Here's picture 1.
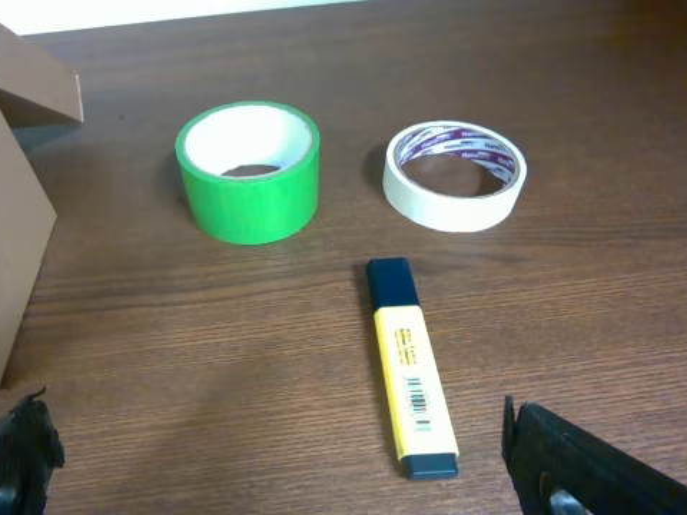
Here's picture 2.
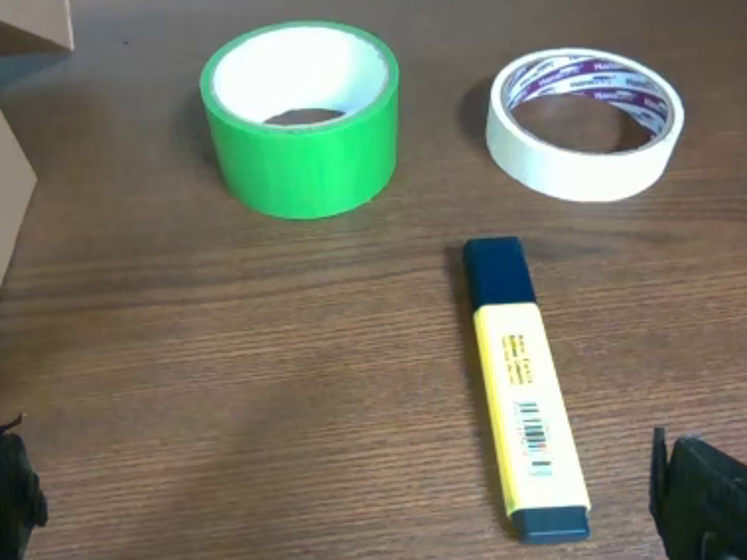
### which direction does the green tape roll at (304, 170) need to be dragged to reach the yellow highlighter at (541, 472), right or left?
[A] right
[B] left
[A]

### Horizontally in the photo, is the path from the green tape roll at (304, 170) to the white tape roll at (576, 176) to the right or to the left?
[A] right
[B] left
[A]

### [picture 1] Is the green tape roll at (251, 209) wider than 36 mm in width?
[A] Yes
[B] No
[A]

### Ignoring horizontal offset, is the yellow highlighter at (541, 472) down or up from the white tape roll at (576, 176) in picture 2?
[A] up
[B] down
[B]

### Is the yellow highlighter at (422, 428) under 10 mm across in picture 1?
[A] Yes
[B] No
[B]

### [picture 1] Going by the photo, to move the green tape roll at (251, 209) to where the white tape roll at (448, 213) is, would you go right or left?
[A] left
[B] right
[B]

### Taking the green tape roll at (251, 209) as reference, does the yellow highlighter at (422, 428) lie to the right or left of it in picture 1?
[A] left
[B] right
[B]

